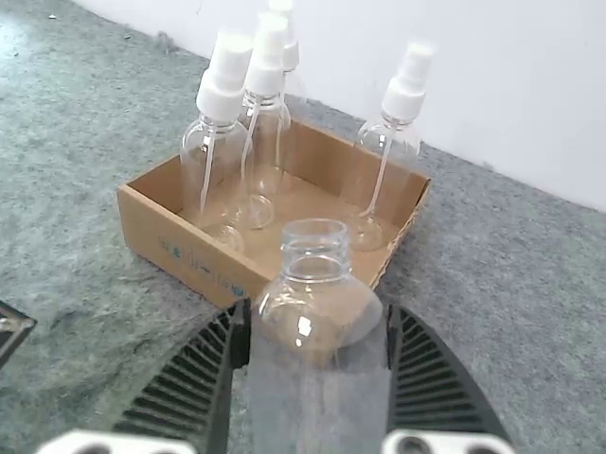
Is the distance from the camera to pixel (364, 177) greater than the distance to the white wall at pixel (531, 86)? Answer yes or no.
=> No
Range to pixel (278, 33)? (Unit: inches)
=> Roughly 10 inches
What's the spatial distance between the white wall at pixel (531, 86) and pixel (195, 260)? (Unit: inches)
=> Roughly 14 inches
Range to pixel (136, 92)? (Unit: inches)
=> Roughly 17 inches
Report the depth value at pixel (26, 132). (Unit: inches)
=> Roughly 14 inches
Tell me the distance from the camera to pixel (355, 248). (Unit: inches)
=> Roughly 12 inches
How far would I have to move to get from pixel (364, 177) to pixel (355, 248) in a straight line? (Unit: inches)
=> Roughly 2 inches
From pixel (136, 92), how far is pixel (278, 33)? (Unit: inches)
=> Roughly 10 inches
